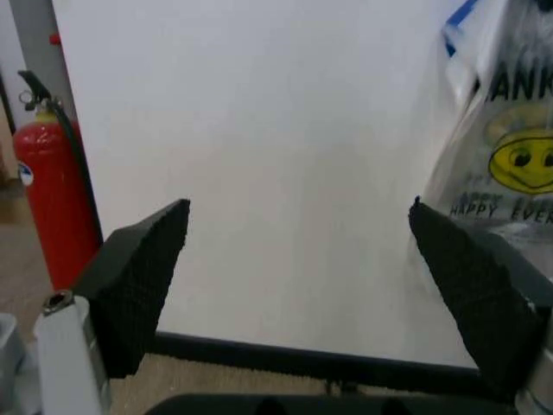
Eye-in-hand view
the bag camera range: 0.398 meters
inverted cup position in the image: not in frame
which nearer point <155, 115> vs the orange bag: not visible
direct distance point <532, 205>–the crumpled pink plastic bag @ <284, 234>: crumpled pink plastic bag not visible
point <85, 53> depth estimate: 0.518 meters
